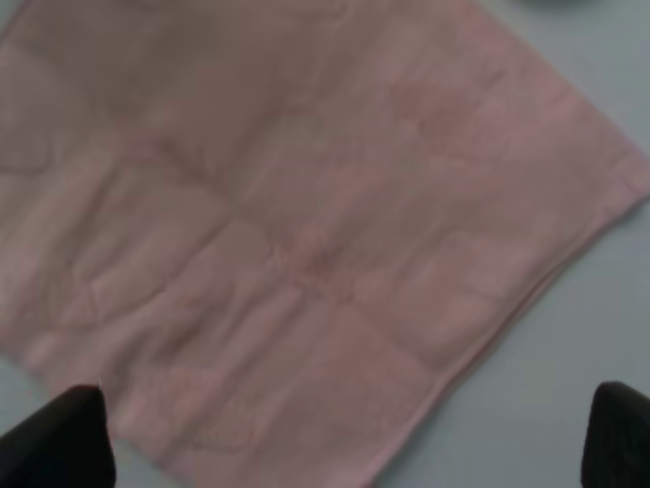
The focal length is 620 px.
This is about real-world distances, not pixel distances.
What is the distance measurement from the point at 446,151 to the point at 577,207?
0.062 m

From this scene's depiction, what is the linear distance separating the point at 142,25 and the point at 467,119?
14.0cm

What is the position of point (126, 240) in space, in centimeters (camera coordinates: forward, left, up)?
(26.7, 8.6, 0.2)

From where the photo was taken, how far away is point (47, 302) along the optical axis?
26.9 centimetres

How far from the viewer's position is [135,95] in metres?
0.259

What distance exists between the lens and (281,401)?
282mm

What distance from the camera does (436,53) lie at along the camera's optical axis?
0.261m

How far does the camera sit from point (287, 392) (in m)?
0.282

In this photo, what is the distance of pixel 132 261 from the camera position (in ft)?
0.882

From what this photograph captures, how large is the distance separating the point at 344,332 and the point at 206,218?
79 mm

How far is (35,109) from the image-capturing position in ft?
0.850

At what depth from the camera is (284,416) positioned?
28.4cm

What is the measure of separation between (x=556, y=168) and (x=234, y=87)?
141mm

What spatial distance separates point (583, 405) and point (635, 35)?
16.5 centimetres

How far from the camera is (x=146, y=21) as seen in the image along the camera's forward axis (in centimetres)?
25.5

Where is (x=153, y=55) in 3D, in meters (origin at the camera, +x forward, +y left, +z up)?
(0.257, 0.072, 0.078)

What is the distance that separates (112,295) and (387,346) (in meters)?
0.123

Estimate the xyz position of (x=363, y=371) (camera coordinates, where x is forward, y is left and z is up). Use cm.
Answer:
(28.1, -1.6, -5.7)
